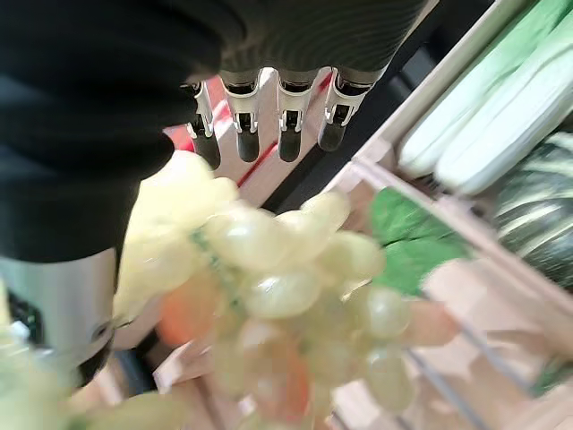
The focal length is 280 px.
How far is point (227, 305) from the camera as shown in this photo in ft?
0.342

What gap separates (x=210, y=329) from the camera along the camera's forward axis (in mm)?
104

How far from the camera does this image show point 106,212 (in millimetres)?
62

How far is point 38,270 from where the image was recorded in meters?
0.061

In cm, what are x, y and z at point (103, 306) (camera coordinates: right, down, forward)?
(-4.4, 2.1, 7.5)

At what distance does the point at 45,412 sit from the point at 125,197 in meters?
0.066

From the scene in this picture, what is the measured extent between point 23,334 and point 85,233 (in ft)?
0.097

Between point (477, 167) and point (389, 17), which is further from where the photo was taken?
point (477, 167)

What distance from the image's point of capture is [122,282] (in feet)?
0.304

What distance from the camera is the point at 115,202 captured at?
0.203 ft

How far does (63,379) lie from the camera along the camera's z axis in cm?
7.1

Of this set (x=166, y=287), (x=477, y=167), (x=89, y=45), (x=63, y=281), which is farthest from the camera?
(x=477, y=167)

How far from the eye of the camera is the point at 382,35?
7.8cm

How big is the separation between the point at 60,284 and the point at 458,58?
19.45 inches

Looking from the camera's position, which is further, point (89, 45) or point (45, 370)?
point (45, 370)

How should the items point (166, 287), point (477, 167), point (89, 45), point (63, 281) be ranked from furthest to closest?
point (477, 167), point (166, 287), point (63, 281), point (89, 45)

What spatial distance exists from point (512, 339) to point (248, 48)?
506 millimetres

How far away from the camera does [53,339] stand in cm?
6.8

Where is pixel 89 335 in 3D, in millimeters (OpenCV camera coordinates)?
(-47, 28, 73)

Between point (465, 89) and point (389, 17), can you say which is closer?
point (389, 17)

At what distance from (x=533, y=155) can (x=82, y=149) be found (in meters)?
0.473

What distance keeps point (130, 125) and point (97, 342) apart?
0.191 ft

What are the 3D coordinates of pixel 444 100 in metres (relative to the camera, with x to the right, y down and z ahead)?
(0.240, -0.178, 0.397)
